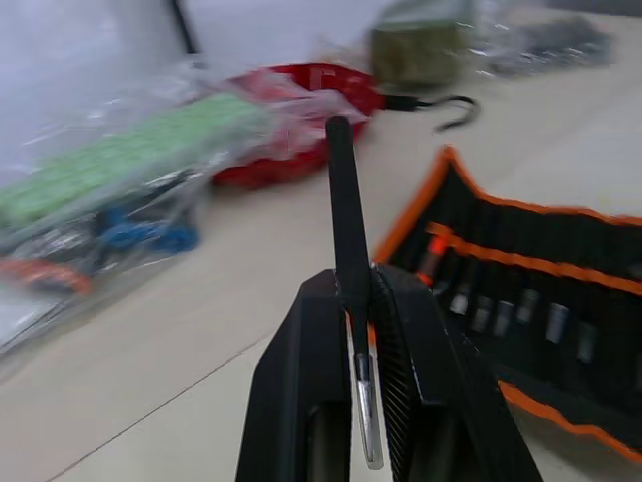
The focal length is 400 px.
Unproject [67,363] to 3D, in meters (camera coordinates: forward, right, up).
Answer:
(0.271, -0.175, -0.086)

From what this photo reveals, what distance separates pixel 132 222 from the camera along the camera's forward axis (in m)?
0.310

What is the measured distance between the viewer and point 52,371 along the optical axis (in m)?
0.268

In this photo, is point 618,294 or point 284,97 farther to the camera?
point 284,97

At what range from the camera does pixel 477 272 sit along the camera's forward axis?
10.31 inches

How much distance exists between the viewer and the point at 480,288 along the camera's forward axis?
0.830ft

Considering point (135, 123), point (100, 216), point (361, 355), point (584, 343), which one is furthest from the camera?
point (135, 123)

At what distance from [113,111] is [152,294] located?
0.677 ft

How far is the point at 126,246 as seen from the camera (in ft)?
0.996

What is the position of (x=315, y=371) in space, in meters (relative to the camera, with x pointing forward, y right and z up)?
(0.061, -0.001, -0.020)

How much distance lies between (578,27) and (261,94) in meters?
0.408

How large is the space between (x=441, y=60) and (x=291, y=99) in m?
0.169

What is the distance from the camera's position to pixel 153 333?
27.7 centimetres

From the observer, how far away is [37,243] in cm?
27.7

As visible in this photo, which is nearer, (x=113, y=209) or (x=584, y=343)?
(x=584, y=343)

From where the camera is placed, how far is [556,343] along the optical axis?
0.704 feet

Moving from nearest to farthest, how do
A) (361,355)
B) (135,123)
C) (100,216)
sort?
(361,355)
(100,216)
(135,123)

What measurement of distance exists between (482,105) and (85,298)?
0.423 metres

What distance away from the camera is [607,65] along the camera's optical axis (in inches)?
17.81

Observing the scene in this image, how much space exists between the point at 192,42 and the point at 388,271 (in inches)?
24.07

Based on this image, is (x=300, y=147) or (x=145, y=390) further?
(x=300, y=147)

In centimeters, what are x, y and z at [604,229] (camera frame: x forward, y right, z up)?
(27.0, 19.6, 0.6)

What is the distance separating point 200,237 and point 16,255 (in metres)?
0.130
